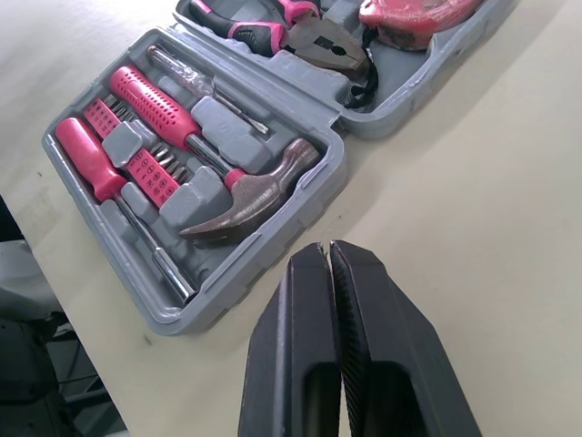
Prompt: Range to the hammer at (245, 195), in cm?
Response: roughly 16.7 centimeters

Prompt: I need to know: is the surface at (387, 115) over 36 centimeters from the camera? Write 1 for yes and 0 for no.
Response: 0

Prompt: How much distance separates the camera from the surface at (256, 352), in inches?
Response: roughly 2.5 inches

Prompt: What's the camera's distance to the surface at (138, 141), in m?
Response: roughly 0.212 meters

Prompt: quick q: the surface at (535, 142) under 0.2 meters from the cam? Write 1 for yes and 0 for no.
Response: 1

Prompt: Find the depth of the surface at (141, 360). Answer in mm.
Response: roughly 175 millimeters

